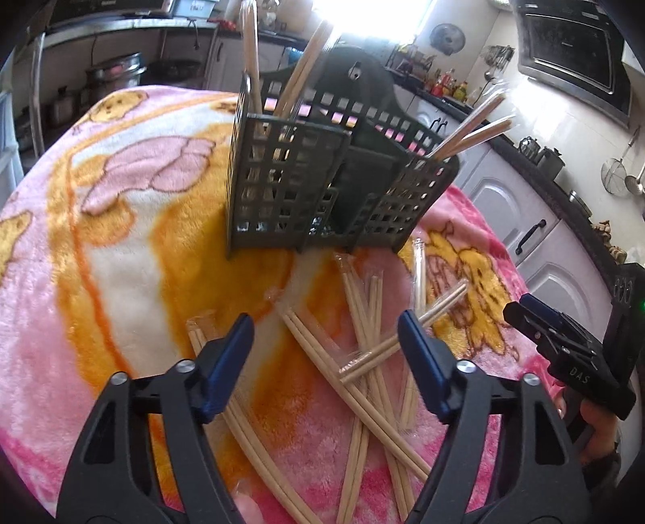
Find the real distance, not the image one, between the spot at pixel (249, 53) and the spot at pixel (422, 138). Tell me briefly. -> ~6.8 inches
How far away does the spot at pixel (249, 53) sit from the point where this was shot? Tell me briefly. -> Roughly 4.6 inches from the viewpoint.
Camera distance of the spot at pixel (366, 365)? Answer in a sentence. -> The spot at pixel (366, 365) sits about 5.6 inches away.
